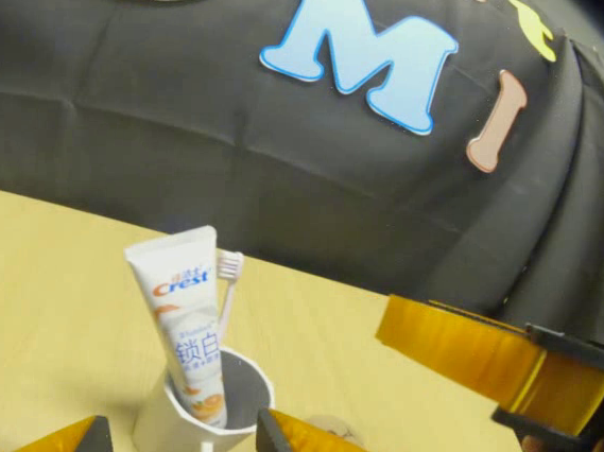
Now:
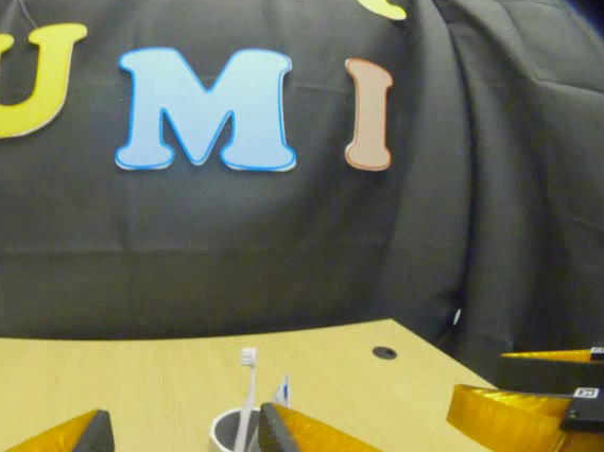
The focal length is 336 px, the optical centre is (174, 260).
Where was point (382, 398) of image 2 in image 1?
[418, 372]
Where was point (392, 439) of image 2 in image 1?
[421, 408]
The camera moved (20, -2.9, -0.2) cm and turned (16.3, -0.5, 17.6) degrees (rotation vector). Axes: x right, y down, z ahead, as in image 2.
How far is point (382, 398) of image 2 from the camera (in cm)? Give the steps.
Same point in image 1: (418, 372)
Lens distortion: too large to triangulate
Estimated depth ≈ 39.5 cm
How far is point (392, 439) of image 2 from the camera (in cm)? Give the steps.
Same point in image 1: (421, 408)
Lens distortion: too large to triangulate
Estimated depth ≈ 31.1 cm
